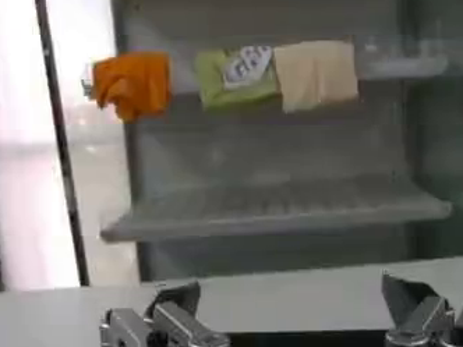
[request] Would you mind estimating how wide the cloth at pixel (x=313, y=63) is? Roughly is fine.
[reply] That'd be about 18 cm.
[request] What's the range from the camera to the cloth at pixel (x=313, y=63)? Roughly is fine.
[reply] 112 cm or so.
